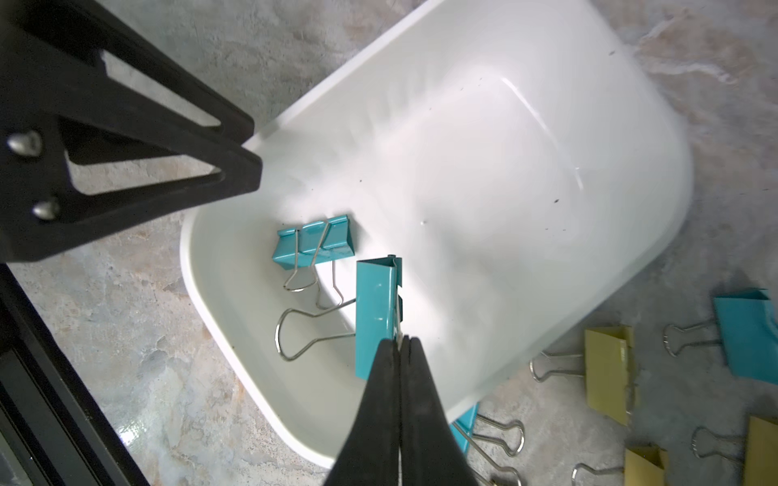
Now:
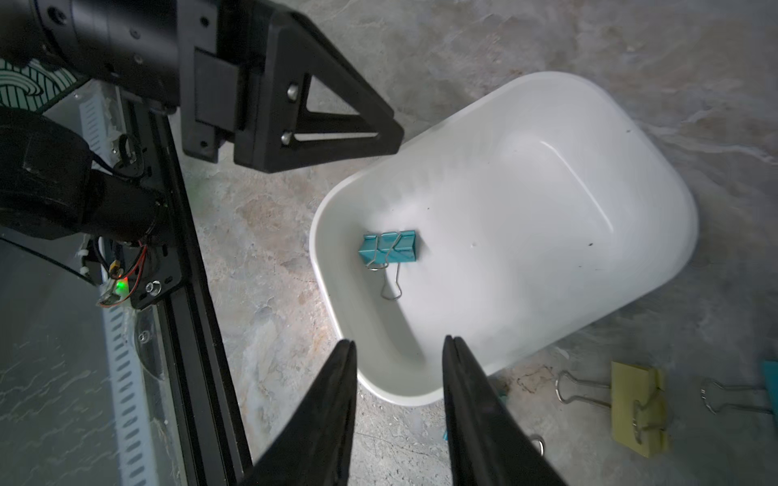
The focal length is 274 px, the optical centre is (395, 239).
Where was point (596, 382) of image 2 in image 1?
[570, 352]
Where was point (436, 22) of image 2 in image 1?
out of view
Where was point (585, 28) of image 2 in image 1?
out of view
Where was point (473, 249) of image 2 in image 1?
[424, 226]
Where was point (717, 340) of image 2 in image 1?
[676, 283]
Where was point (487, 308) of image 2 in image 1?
[450, 296]
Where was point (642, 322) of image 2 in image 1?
hidden
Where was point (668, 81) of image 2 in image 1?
out of view
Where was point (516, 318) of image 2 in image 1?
[484, 304]
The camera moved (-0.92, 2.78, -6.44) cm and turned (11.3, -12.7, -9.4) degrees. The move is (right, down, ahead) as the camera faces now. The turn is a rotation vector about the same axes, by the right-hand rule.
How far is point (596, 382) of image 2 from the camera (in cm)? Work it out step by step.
In image 1: (570, 352)
Lens distortion: small, but non-square pixels can throw off triangulation
Estimated depth ≈ 20.5 cm
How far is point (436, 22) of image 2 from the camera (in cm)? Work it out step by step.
In image 1: out of view, so can't triangulate
Estimated depth ≈ 35.4 cm
